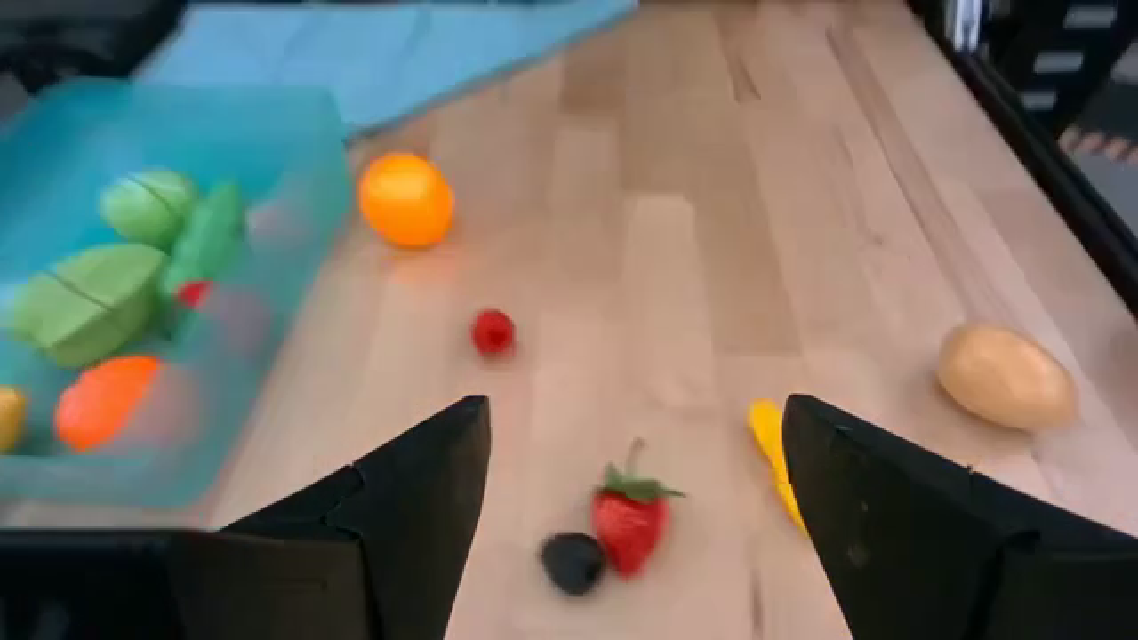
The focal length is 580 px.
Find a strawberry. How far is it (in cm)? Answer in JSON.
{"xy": [626, 521], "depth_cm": 23.1}
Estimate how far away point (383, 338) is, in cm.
32.1
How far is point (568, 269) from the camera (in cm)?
35.1
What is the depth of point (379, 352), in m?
0.316
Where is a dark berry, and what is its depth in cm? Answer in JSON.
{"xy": [569, 560], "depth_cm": 23.2}
